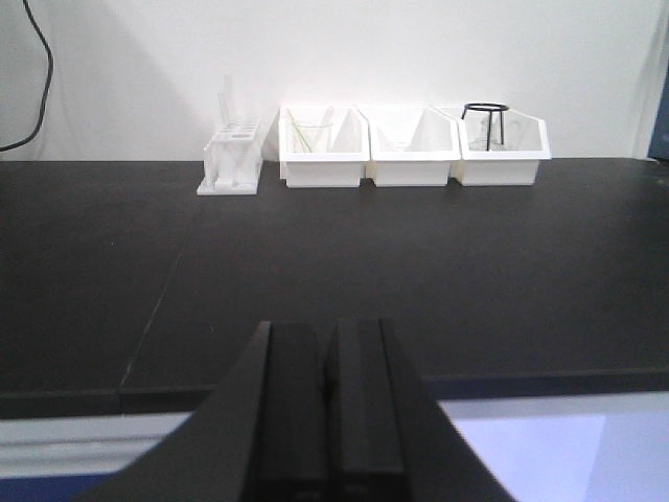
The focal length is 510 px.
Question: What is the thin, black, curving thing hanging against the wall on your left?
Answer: It looks like a black cable.

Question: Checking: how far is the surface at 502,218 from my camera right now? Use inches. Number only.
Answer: 30.3

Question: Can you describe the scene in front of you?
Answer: I'm looking across a wide, mostly empty black bench towards a pale wall. Along the back are a white rack-like item and three white open-fronted bins, with a black ring-topped stand in the right-hand one. A black cable hangs at the upper left, and my dark gripper fingers are in the foreground.

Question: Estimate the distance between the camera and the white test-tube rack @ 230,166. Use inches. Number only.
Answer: 34.7

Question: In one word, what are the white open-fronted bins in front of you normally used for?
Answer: Storage

